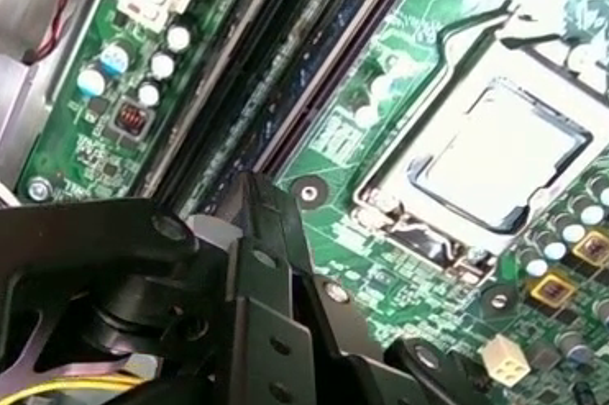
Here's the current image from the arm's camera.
Question: If the processor socket swapped spots with whatever lies at the centre of the frame, would the processor socket head right or left?
Answer: Left.

Question: Suppose a half-photo thumbnail must exclude the green motherboard at 138,64. Which half, right or left, should it show?
Answer: Right.

